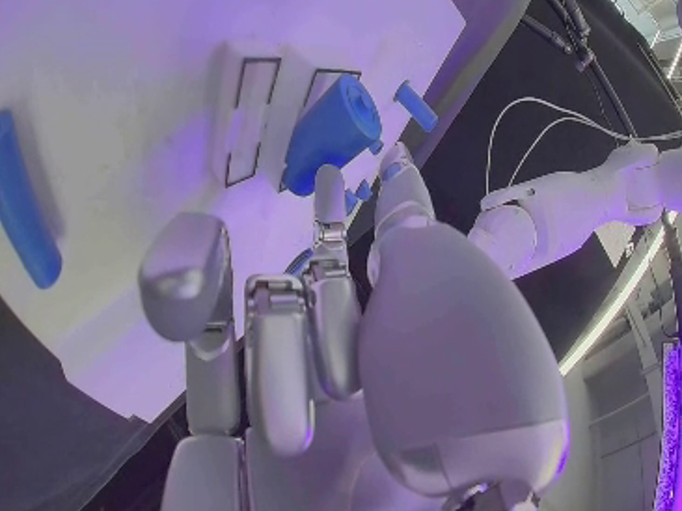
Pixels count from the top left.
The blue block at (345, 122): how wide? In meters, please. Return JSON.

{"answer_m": 0.029}

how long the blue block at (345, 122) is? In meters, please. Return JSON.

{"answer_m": 0.061}

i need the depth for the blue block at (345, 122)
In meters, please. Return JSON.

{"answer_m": 0.111}

